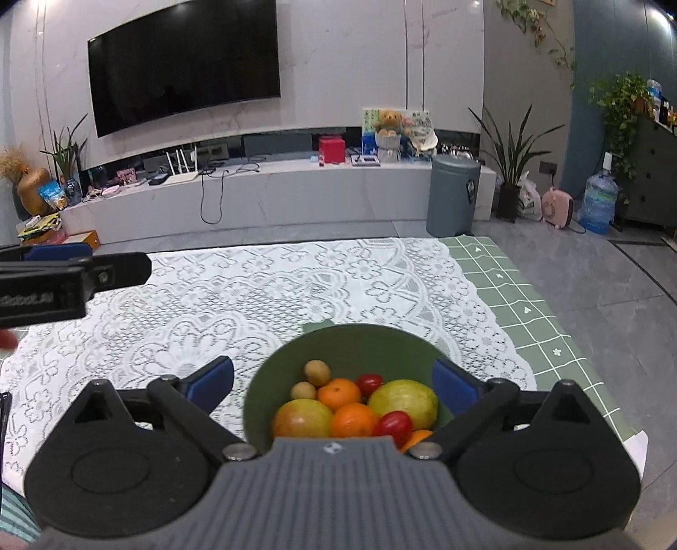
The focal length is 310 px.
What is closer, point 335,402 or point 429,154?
point 335,402

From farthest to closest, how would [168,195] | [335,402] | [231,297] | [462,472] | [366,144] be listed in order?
[366,144] > [168,195] > [231,297] > [335,402] > [462,472]

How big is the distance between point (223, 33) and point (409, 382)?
5.960 feet

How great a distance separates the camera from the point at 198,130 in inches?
63.01

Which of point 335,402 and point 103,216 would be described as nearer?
point 335,402

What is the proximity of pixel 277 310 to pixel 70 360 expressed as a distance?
0.37 metres

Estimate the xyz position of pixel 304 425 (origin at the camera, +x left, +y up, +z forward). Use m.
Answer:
(0.025, -0.122, 0.257)

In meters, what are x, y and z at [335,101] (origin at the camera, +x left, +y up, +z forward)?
(-0.014, 1.027, 1.570)

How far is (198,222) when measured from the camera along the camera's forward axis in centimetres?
166.2

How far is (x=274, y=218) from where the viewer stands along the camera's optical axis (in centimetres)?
168.2

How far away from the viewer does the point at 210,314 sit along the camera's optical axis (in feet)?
1.55

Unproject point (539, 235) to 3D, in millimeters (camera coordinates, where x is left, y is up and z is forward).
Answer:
(-1239, 302, 1605)

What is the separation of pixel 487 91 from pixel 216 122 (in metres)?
1.64

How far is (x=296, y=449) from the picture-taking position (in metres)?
0.06

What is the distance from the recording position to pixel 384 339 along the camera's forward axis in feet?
1.06

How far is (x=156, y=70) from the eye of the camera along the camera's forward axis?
1271 mm

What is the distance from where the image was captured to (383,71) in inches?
57.85

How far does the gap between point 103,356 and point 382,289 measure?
0.47 m

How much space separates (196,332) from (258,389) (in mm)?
212

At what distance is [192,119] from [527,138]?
2.04 meters

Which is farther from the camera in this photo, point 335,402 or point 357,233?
point 357,233

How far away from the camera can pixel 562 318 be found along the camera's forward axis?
102.8 centimetres

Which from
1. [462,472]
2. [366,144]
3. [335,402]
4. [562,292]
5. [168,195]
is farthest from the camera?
[366,144]
